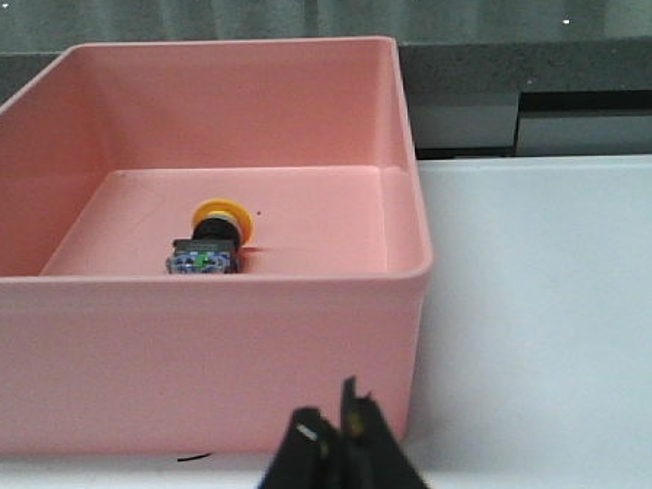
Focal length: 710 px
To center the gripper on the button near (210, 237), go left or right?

left

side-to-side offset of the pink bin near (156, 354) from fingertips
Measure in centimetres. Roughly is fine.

7 centimetres to the left

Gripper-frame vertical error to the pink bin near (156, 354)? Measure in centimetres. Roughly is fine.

6 centimetres down

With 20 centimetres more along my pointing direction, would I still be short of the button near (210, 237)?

yes

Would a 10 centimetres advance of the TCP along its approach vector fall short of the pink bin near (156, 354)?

yes

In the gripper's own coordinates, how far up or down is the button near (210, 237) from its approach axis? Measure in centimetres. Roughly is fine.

7 centimetres down

